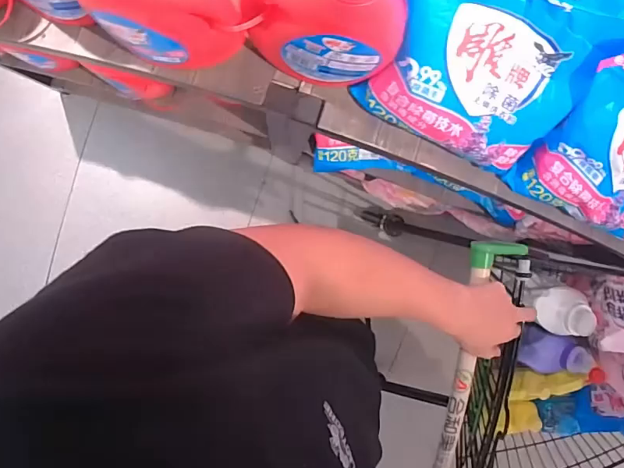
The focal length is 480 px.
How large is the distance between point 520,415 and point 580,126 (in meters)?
0.73

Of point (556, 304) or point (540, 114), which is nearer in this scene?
point (540, 114)

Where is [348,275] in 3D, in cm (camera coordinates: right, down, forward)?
(3.1, 3.5, 40.2)

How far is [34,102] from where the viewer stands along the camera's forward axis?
136.1 centimetres

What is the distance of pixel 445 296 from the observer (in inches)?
19.66

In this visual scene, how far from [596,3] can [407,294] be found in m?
0.42

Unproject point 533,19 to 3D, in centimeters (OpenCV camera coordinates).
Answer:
(26.0, -23.2, 45.9)

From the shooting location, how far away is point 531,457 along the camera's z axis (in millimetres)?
916

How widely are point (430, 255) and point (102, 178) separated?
3.619 feet

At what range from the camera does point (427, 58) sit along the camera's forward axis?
1.709ft

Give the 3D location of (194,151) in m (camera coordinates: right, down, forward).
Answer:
(-0.360, -0.254, 1.433)

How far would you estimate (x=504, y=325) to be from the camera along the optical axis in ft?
1.88

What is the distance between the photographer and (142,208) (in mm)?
1462

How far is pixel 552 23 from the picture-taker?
45.0 cm

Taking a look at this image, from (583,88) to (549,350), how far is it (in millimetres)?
609

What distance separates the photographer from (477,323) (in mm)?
539

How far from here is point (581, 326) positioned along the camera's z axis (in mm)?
808

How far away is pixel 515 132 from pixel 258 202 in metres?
1.00

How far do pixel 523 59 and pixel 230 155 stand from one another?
1.08 m
